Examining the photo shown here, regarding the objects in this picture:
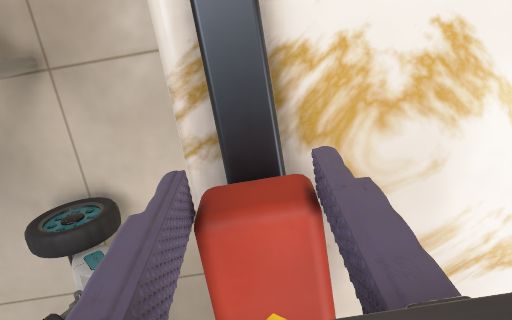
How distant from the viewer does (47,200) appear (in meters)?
1.10

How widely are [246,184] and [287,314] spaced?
6.6cm

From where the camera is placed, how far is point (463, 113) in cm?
25.5

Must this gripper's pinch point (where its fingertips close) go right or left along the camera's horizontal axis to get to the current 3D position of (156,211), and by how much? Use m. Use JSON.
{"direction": "left", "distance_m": 0.036}

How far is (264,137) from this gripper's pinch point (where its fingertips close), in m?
0.04

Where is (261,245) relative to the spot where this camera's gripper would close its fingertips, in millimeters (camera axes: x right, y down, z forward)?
(4, 28, -15)

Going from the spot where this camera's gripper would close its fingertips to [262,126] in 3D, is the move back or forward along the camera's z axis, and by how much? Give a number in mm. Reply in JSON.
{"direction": "forward", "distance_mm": 28}

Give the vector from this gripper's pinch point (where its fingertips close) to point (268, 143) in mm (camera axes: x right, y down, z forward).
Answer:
(9, -20, 31)

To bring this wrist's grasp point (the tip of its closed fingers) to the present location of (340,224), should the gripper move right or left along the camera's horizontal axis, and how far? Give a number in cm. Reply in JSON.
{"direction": "right", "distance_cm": 3.1}

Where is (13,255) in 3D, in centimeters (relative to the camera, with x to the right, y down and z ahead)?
(-65.0, 25.6, 114.9)

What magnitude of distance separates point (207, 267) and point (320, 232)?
0.179 ft

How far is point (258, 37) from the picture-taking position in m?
0.22

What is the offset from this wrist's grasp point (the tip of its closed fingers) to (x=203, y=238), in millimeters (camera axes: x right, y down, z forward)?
(-22, 25, -15)

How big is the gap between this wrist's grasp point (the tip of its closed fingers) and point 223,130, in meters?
0.04

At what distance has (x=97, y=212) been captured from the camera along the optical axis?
1017 millimetres

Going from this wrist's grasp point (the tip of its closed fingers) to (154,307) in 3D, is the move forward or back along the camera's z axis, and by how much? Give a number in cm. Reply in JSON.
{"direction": "back", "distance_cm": 8.2}

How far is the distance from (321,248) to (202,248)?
54mm

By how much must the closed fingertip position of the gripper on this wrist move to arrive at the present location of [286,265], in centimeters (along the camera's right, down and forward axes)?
(1.6, 3.8, -1.1)

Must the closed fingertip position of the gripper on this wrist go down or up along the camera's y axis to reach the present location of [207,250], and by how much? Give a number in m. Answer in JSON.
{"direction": "down", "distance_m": 0.031}

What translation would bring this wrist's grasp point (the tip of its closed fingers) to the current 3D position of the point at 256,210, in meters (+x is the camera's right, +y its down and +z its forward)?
(0.002, 0.012, -0.016)
